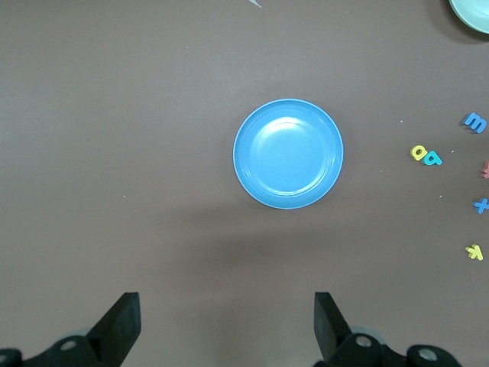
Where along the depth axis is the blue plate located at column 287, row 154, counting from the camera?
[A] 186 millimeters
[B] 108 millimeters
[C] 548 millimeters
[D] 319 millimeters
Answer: C
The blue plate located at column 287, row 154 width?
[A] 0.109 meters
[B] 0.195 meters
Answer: B
